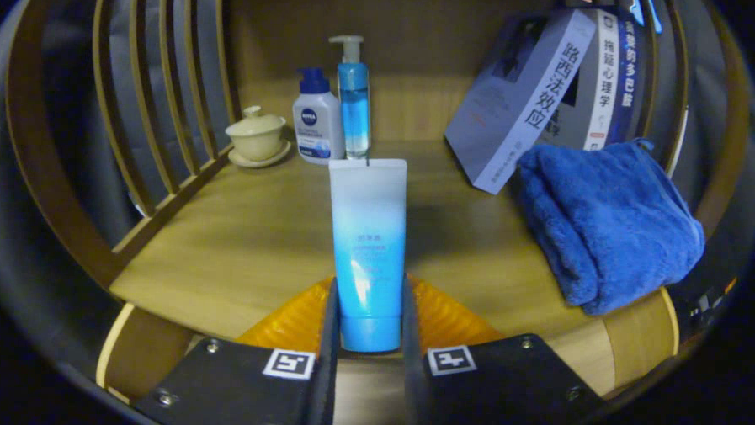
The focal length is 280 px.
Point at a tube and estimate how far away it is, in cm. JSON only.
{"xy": [366, 180], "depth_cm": 12.0}
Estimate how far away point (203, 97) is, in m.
0.30
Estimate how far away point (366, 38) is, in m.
0.34
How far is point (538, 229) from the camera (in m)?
0.20
